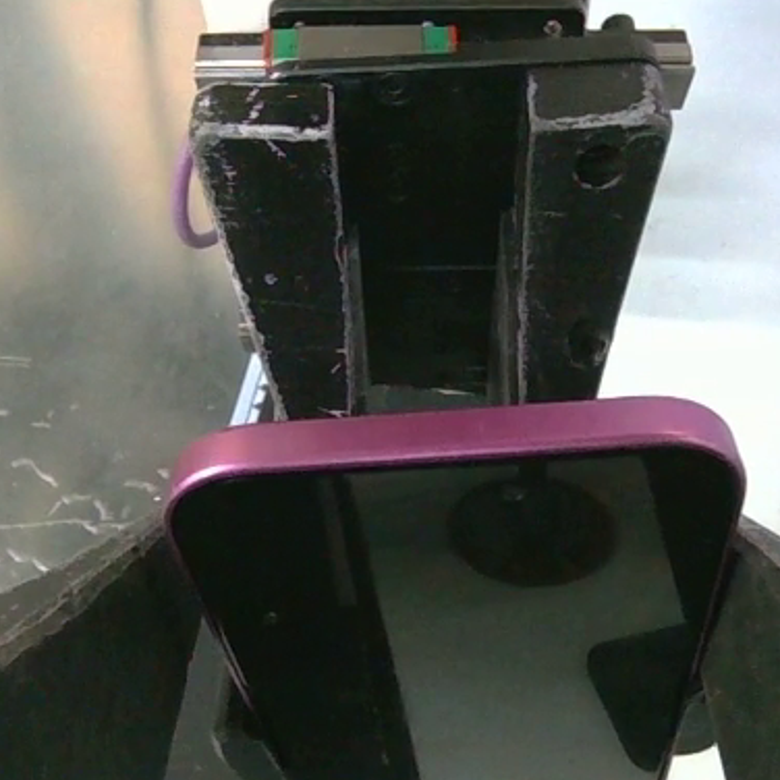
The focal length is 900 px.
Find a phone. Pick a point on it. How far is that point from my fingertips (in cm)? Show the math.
Where the fingertips would meet: pixel (438, 517), depth ≈ 14.9 cm
Phone: pixel (451, 563), depth ≈ 11.5 cm
Forward = object depth − fingertip depth = 11.5 − 14.9 = -3.4 cm
Right of the fingertips ≈ 0.2 cm
Down from the fingertips ≈ 0.2 cm
Total distance = √(forward² + right² + down²) = √((-3.4)² + 0.2² + 0.2²) = 3.4 cm
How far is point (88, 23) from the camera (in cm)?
56.9
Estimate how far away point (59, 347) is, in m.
0.44
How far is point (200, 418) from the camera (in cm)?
41.6
